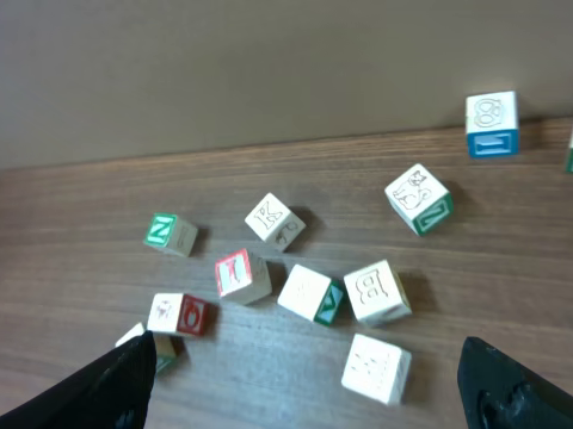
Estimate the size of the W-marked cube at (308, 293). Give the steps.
True span ≈ 3.9 cm
Edge pixels: (286, 283), (338, 308)
Apparent span = √((338 − 286)² + (308 − 283)²) = 58 px
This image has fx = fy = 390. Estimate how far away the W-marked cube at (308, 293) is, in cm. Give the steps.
Depth = focal length × true span / apparent span = 390 × 3.9 / 58 = 26.2 cm
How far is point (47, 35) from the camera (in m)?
0.28
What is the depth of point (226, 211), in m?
0.36
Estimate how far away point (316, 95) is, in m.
0.29
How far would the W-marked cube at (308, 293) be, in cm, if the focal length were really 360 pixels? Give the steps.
Depth = focal length × true span / apparent span = 360 × 3.9 / 58 = 24.2 cm
